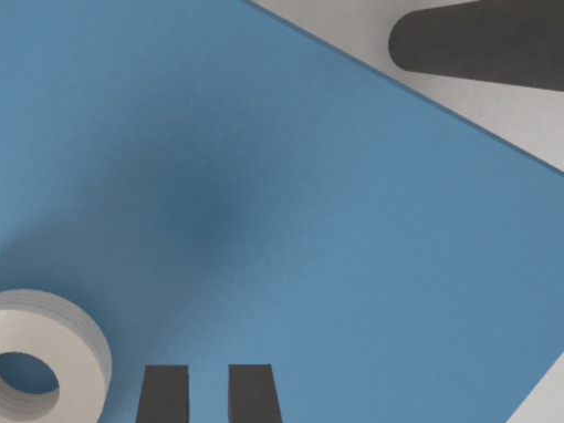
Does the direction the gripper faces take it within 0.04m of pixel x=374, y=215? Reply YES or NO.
NO
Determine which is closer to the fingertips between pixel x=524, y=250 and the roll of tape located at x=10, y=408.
the roll of tape
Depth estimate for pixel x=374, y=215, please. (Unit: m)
about 0.217m
